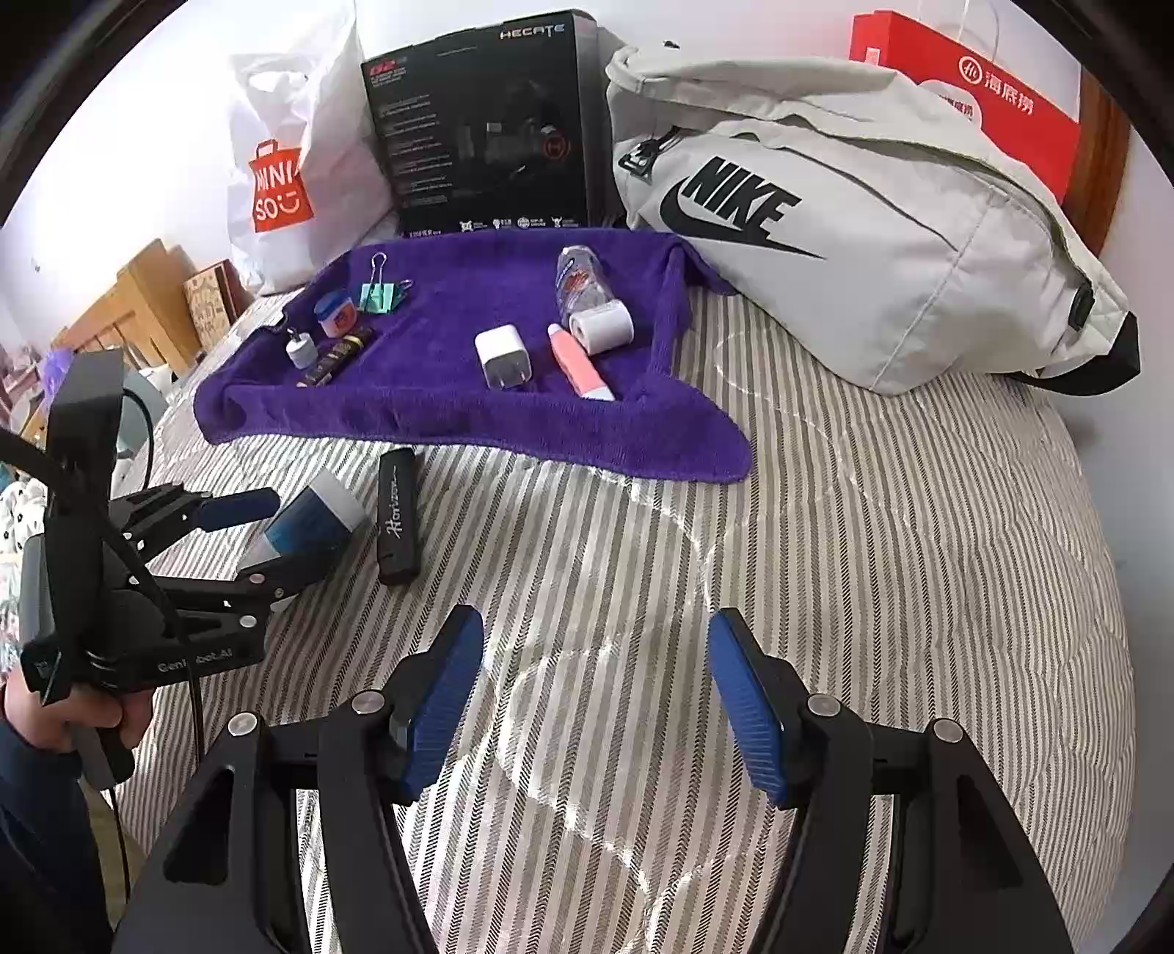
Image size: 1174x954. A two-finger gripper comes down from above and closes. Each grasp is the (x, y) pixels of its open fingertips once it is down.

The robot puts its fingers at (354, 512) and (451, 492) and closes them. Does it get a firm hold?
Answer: Yes

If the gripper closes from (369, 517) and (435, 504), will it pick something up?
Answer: Yes

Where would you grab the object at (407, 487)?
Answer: [[365, 523], [438, 505]]

